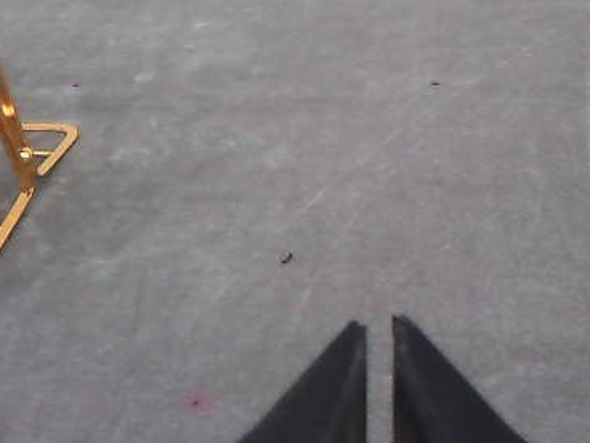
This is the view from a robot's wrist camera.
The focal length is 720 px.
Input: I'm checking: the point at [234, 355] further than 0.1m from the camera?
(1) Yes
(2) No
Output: (1) Yes
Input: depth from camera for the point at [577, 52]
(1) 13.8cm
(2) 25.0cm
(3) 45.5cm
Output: (3) 45.5cm
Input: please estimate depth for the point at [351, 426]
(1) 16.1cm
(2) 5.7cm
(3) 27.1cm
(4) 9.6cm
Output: (4) 9.6cm
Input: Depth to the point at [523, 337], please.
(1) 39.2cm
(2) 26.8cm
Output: (2) 26.8cm
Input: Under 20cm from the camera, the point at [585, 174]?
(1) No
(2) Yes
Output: (1) No
